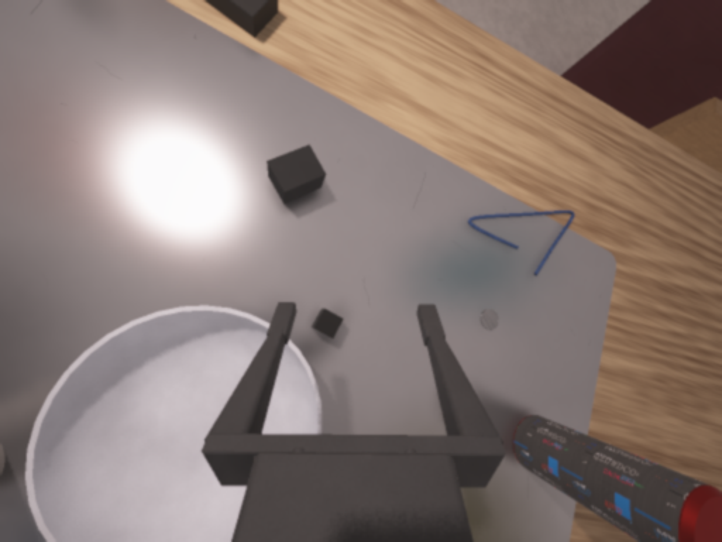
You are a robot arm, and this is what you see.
Behind the can seen at <619, 484>, at a greater camera distance, sits the surface at <471, 357>, by 9.1 centimetres.
The actual distance between the surface at <495, 249> and the block seen at <327, 322> is close to 20.4 centimetres.
From the lens, the bowl seen at <154, 429> is about 21.0 centimetres away.
The block seen at <327, 322> sits 23.9 centimetres from the camera.
The distance from the camera to the surface at <274, 299> comes out to 24.8 centimetres.
The bowl seen at <154, 429> lies at a distance from the can seen at <619, 484> of about 33.2 centimetres.
